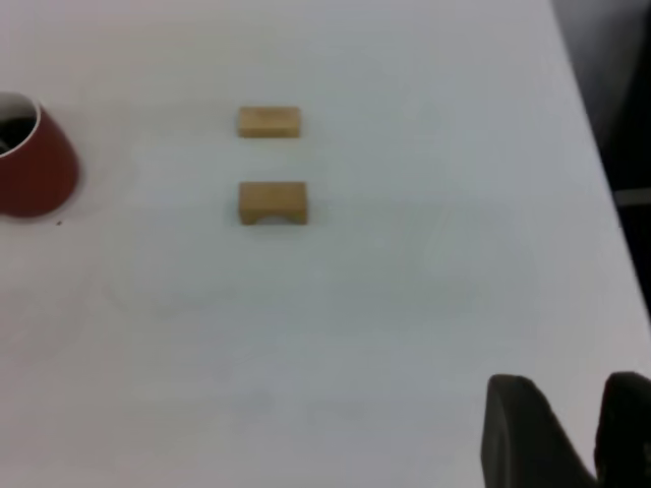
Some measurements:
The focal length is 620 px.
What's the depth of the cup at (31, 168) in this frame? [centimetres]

53.9

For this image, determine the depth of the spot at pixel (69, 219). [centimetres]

58.0

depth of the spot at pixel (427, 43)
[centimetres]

71.1

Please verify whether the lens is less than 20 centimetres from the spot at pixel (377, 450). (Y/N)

N.

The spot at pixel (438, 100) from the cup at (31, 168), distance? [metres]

0.408

